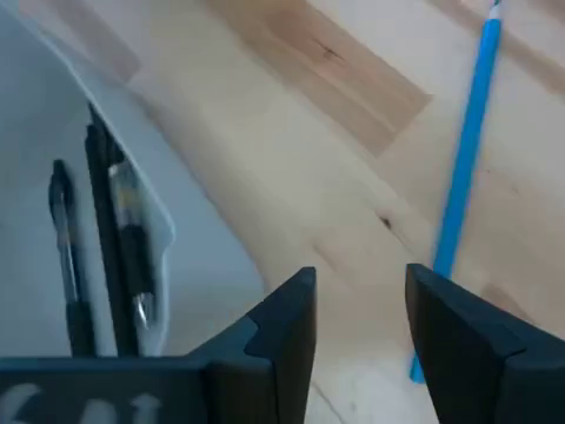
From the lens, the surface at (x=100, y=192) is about 9.0 inches away.
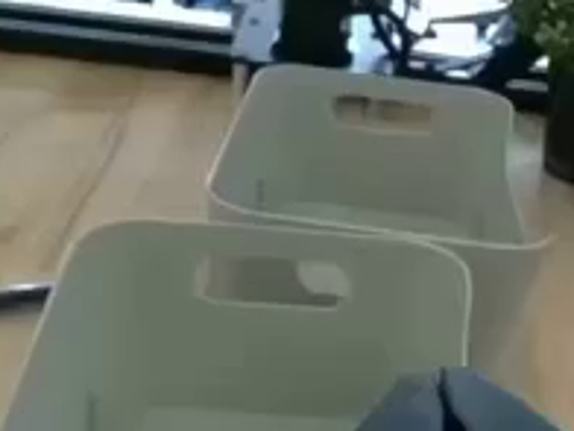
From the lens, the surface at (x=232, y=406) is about 14.7 inches away.
